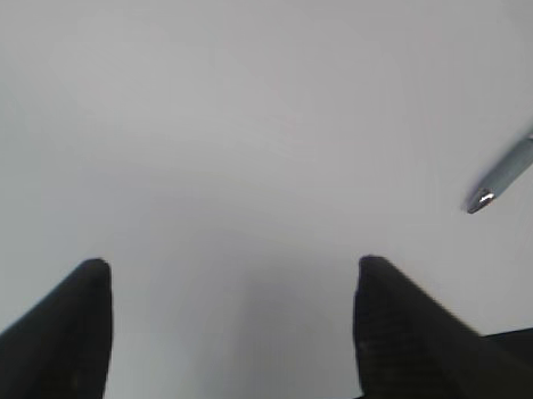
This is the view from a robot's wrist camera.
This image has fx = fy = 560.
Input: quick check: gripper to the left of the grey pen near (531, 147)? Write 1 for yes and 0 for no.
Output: 1
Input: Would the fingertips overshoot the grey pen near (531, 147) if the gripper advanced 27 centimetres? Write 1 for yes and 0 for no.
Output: 1
